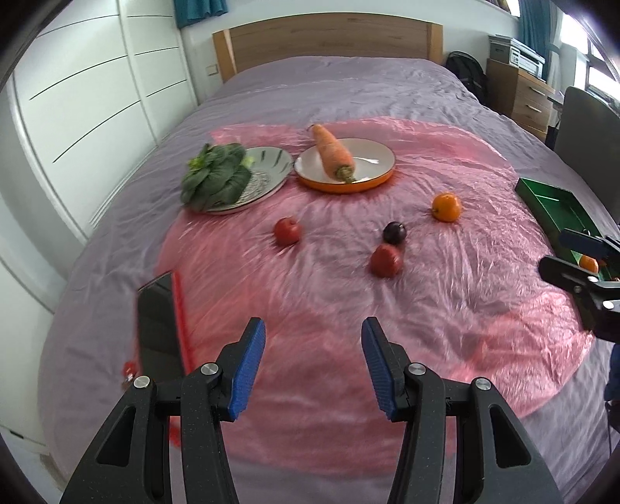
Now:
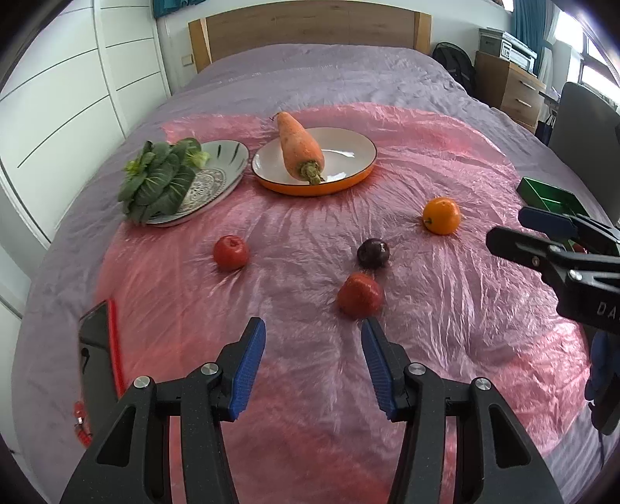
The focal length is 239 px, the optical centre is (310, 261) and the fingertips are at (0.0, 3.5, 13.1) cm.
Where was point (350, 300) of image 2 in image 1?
[379, 262]
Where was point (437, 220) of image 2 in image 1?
[442, 210]
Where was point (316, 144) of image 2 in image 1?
[349, 152]
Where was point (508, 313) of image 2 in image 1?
[501, 278]
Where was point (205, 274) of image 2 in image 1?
[266, 247]
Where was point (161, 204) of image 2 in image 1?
[222, 194]
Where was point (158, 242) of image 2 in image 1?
[220, 225]
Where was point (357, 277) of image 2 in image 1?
[384, 246]
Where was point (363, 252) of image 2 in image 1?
[387, 232]
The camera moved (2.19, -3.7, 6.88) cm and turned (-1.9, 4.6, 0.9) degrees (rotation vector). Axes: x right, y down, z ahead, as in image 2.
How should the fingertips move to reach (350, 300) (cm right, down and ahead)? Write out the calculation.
In image 1: (379, 262)
Lens distortion: small
Corrected for the turn = (379, 262) rotated by (1.9, -4.6, -0.9) degrees = (359, 253)
Shift in y = 253 − 300 = -47 px
Pixels from centre = 253 − 261 = -8 px
Depth = (focal length × move down − pixels from centre × move ahead) ÷ shift = (239 × (-3.7) − (-8) × 6.88) ÷ (-47) = (-884.3 − (-55.04)) ÷ (-47) = -829.26 ÷ (-47) = 17.6 cm
Right of the camera = (x − centre x) × depth ÷ focal length = (350 − 310) × 17.6 ÷ 239 = 2.9 cm
Down from the camera = (y − centre y) × depth ÷ focal length = (300 − 261) × 17.6 ÷ 239 = 2.9 cm
Offset = (right, down, depth) − fingertips = (2.9, 2.9, 17.6) − (0.0, 3.5, 13.1) = (2.9, -0.6, 4.5) cm
Between the fingers? no
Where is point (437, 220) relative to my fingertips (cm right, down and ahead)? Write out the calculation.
In image 1: (442, 210)
Lens distortion: too large to triangulate
Estimated depth ≈ 20.8 cm
Right of the camera ≈ 12.4 cm
Down from the camera ≈ -4.0 cm
Offset = (right, down, depth) − fingertips = (12.4, -4.0, 20.8) − (0.0, 3.5, 13.1) = (12.4, -7.5, 7.7) cm
Between the fingers? no
